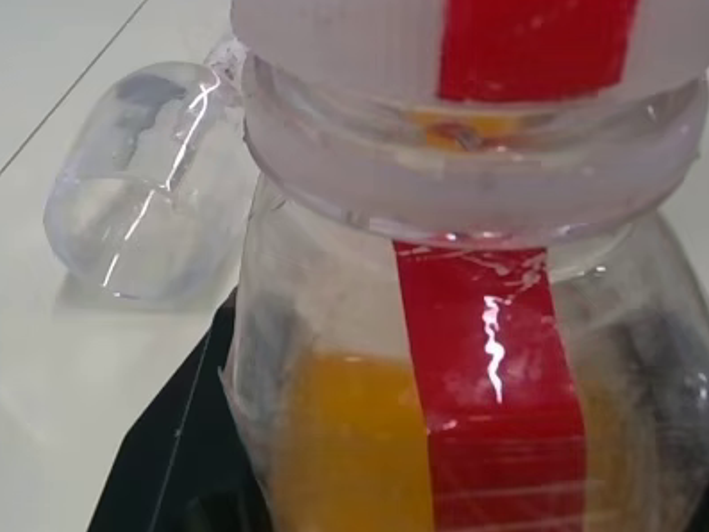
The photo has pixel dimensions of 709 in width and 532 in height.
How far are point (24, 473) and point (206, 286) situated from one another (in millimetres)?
88

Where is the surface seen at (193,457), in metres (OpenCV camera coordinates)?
(-0.014, 0.017, 0.062)

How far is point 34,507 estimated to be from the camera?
209mm

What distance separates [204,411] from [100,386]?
189 millimetres

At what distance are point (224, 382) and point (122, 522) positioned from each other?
0.016m

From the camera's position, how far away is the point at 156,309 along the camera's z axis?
26.4 centimetres

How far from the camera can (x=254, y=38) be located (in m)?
0.061

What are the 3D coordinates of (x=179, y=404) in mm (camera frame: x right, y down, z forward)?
(-17, 13, 68)

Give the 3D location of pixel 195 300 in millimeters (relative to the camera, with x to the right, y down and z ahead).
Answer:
(-59, 13, 266)

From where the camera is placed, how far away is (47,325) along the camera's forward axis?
0.263 m

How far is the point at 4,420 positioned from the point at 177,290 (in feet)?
0.238

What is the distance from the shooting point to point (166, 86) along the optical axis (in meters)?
0.278

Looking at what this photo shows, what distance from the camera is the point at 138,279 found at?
10.81 inches

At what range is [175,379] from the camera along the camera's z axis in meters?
0.070

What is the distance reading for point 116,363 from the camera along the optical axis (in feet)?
0.810

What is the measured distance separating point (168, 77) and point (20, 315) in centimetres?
10.8

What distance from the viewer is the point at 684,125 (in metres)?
0.063
